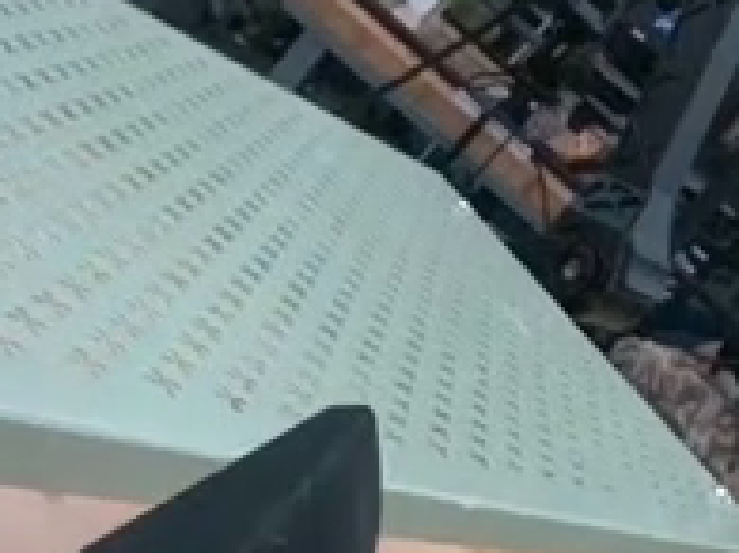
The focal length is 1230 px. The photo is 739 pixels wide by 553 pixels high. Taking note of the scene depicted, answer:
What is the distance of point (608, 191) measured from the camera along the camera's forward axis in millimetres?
737

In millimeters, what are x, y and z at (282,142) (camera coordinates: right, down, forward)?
(-30, -49, 458)

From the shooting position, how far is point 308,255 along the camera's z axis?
0.376 meters

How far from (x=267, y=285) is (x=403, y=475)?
7.0 centimetres

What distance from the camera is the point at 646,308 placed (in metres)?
0.703

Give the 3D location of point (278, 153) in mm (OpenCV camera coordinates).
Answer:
(-30, -44, 448)

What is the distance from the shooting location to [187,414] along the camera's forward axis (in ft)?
0.770

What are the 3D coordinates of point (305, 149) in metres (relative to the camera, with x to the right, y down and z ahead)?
(-0.023, -0.049, 0.481)

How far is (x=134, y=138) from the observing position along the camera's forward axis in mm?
350

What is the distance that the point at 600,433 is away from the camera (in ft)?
1.359

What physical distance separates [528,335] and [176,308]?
0.727 feet

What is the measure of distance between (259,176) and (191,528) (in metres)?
0.326

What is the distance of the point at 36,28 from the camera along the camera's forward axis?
1.208 feet

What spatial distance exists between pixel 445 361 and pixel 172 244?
0.105 m

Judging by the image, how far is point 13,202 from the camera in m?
0.264

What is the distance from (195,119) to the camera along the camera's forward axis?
41.0cm
